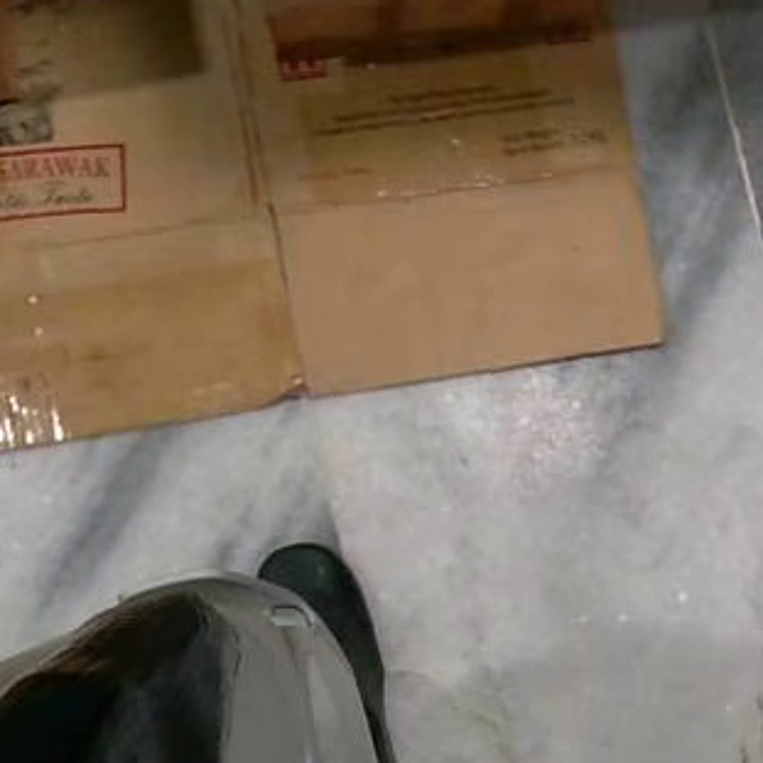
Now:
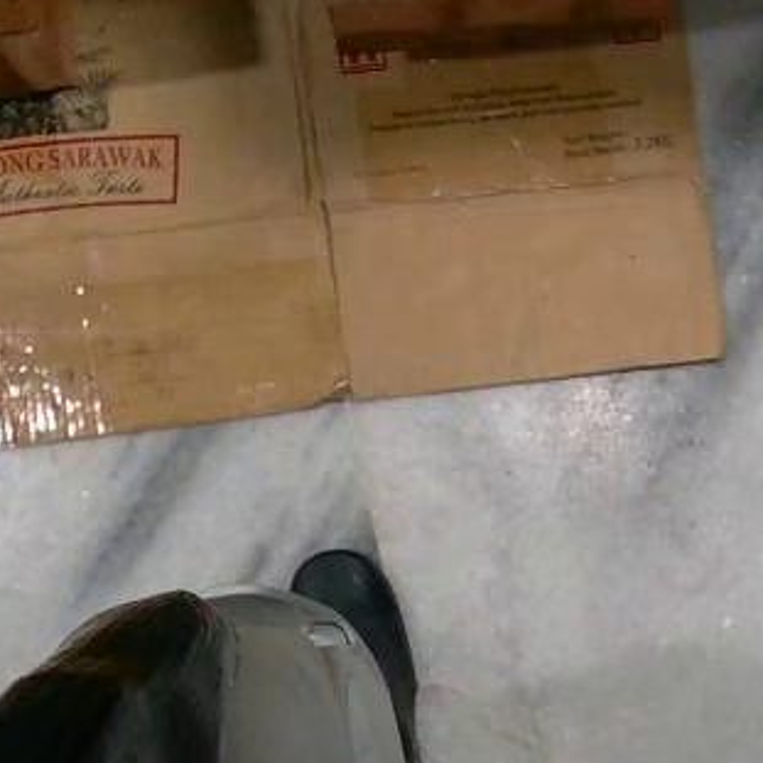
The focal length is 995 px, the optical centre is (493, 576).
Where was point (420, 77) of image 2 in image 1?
[359, 81]
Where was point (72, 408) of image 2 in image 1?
[29, 416]
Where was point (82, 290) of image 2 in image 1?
[34, 300]
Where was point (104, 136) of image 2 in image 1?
[50, 147]
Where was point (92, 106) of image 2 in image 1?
[36, 118]
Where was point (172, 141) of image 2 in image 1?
[118, 150]
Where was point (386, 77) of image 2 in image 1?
[326, 83]
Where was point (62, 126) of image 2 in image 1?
[8, 138]
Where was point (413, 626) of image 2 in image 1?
[378, 615]
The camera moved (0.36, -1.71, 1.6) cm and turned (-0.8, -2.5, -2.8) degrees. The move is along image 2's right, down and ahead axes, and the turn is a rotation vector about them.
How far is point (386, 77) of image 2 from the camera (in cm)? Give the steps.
Match in image 1: (326, 83)
Lens distortion: small
Without the rotation = (326, 83) rotated by (0.8, 2.5, 2.8) degrees = (394, 62)
Disparity in y = 62 − 77 = -15 px
Pixels from centre = 62 − 576 = -514 px
Depth = (focal length × move down − pixels from centre × move ahead) / disparity = (995 × (-1.71) − (-514) × 1.6) / (-15) = (-1701.45 − (-822.4)) / (-15) = -879.05 / (-15) = 58.6 cm
